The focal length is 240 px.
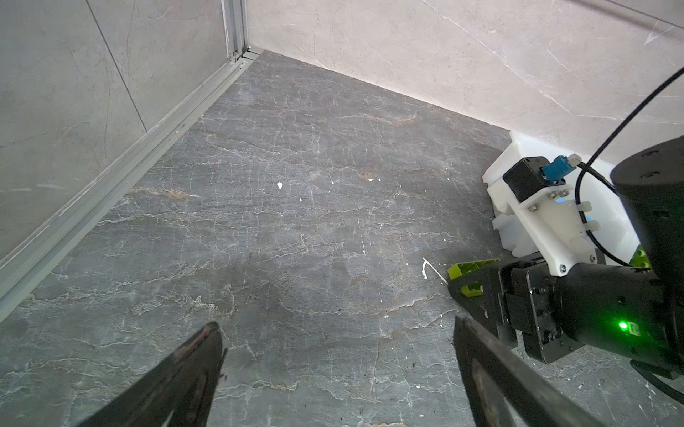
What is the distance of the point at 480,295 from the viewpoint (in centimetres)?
25.0

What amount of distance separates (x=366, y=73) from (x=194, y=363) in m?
0.570

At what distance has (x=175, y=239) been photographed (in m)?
0.244

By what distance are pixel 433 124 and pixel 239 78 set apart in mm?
379

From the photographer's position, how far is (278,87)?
0.440 m

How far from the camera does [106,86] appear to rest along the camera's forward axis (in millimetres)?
297

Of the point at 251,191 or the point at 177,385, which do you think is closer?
the point at 177,385

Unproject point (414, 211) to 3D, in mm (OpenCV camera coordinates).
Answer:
(102, 12, 334)

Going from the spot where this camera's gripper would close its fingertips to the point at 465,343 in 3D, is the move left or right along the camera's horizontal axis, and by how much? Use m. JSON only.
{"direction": "right", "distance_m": 0.042}

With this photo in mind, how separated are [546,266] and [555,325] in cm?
4.1

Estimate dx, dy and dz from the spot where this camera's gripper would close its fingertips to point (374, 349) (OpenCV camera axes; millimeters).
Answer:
(32, 78, 130)

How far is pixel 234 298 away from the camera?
8.83 inches

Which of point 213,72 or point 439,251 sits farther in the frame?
point 213,72

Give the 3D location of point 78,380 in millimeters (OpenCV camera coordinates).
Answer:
(-190, 121, 172)

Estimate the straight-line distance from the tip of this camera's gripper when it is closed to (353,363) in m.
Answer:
0.147

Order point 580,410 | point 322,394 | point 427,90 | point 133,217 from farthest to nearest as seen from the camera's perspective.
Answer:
point 427,90, point 133,217, point 322,394, point 580,410

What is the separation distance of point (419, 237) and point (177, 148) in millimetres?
333

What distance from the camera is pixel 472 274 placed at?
0.755 feet

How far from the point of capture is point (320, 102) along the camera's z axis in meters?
0.441

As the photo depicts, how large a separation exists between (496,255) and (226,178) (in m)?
0.366

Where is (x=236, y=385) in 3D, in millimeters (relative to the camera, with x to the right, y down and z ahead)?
(-83, 136, 189)

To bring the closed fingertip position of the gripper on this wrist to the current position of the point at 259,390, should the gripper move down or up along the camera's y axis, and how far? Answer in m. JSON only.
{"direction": "down", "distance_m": 0.089}

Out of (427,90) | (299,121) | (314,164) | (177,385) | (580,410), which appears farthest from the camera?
(427,90)

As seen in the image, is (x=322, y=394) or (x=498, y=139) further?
(x=498, y=139)

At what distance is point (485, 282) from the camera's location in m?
0.210

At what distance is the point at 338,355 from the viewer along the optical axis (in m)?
0.215

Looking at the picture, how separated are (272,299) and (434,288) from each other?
17.9 centimetres
